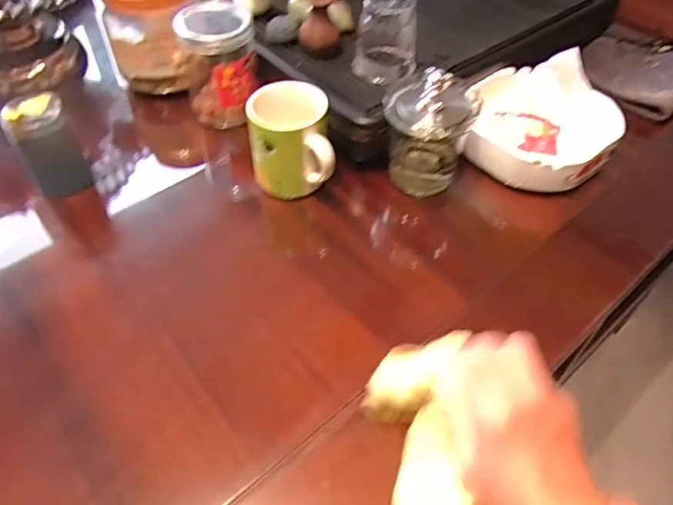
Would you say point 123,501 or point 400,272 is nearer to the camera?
point 123,501

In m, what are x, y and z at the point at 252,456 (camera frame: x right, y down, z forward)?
(-0.061, 0.148, 0.388)

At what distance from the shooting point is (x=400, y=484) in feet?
1.142

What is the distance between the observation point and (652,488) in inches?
34.07

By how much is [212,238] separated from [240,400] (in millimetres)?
182

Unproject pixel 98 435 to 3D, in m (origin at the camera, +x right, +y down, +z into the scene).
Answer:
(-0.175, 0.135, 0.395)

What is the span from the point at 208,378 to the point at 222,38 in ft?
1.163

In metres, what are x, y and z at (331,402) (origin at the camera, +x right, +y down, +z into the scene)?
(-0.004, 0.116, 0.413)

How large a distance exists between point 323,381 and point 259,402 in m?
0.052

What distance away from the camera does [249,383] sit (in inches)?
16.76

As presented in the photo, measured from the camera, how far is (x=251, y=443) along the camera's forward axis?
39.4 cm

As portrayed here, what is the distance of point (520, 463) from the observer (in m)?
0.297

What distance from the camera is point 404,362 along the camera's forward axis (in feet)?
1.222

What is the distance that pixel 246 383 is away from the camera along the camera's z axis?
1.398 feet

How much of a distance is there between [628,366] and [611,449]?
0.170m

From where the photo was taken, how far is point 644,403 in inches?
37.50

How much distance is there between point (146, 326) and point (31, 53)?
45.0cm

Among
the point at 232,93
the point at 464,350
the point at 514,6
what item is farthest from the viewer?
the point at 514,6

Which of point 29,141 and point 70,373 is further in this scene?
point 29,141

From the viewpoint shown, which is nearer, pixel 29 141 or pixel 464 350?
pixel 464 350

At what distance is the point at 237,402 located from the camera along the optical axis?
0.416 m

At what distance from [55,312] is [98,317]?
0.125 ft

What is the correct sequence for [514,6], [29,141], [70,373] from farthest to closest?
1. [514,6]
2. [29,141]
3. [70,373]
